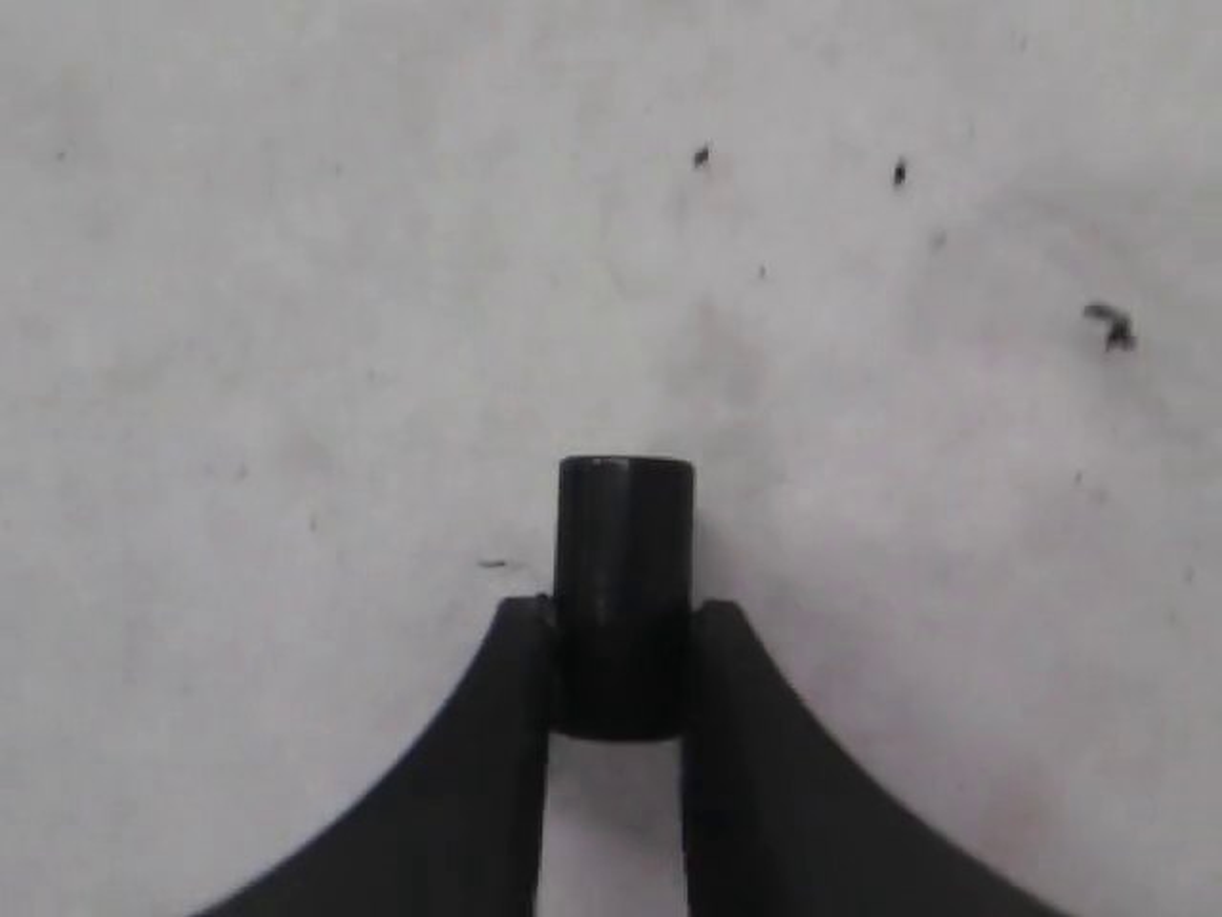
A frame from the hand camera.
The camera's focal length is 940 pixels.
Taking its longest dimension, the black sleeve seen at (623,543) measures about 3 centimetres.
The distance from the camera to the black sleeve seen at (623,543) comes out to 11 centimetres.
